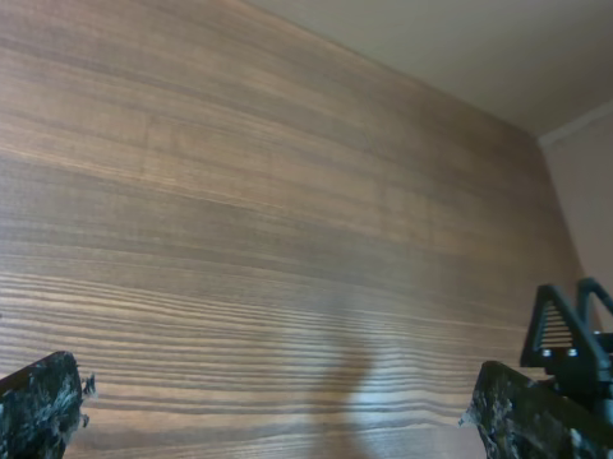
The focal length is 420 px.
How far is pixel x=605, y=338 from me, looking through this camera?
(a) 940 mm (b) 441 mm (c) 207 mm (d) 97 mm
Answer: b
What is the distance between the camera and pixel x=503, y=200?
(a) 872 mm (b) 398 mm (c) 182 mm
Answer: a
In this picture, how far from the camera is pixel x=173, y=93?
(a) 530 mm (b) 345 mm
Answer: a
